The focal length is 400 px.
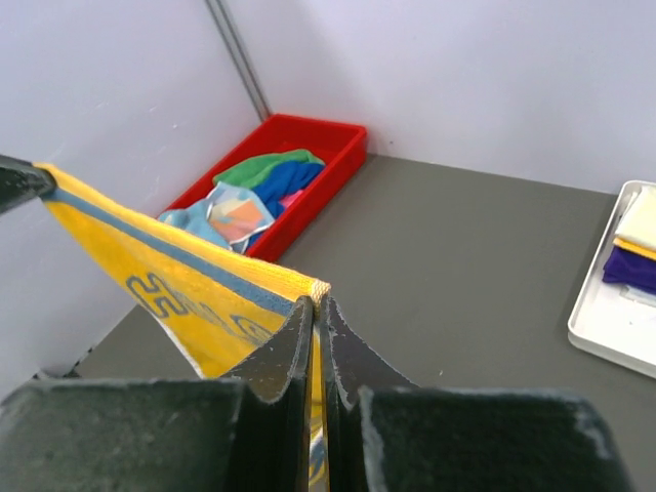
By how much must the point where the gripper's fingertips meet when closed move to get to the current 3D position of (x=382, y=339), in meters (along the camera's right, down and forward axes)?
(0.085, 0.113, 0.444)

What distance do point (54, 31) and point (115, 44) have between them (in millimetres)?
94

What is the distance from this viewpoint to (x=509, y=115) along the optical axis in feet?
2.127

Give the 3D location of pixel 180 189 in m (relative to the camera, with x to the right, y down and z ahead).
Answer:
(-0.329, -0.135, 0.896)

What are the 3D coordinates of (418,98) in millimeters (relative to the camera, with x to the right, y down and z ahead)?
(165, -274, 728)

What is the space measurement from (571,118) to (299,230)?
0.488m

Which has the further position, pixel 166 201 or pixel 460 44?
pixel 166 201

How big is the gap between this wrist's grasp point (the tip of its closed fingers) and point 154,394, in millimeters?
117

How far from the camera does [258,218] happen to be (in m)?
0.754

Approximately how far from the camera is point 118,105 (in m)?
0.746

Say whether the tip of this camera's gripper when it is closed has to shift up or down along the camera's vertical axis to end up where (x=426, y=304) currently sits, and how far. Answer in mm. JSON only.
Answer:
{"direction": "down", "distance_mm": 64}

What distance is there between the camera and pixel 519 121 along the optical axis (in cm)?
64.8

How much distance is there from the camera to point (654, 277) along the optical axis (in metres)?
0.474

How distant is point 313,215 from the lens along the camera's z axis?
80.4 centimetres

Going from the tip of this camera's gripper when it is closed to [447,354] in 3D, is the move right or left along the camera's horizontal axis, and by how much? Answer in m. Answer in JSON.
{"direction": "right", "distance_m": 0.168}

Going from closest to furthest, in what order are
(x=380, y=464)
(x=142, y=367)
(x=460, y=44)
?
(x=380, y=464) → (x=460, y=44) → (x=142, y=367)

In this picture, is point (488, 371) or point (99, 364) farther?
point (99, 364)

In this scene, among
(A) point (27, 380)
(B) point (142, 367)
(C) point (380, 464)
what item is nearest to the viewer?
(C) point (380, 464)

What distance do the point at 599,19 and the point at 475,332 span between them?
0.427 meters

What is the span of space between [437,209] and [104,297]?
69.2 centimetres

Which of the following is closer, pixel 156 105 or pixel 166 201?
pixel 156 105

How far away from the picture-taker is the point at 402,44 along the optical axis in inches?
26.24

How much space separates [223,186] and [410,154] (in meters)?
0.411

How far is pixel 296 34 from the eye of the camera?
78.0 centimetres

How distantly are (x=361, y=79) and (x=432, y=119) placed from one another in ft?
0.515

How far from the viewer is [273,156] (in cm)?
93.1

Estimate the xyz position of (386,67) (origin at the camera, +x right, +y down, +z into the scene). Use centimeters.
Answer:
(10.6, -32.7, 71.6)
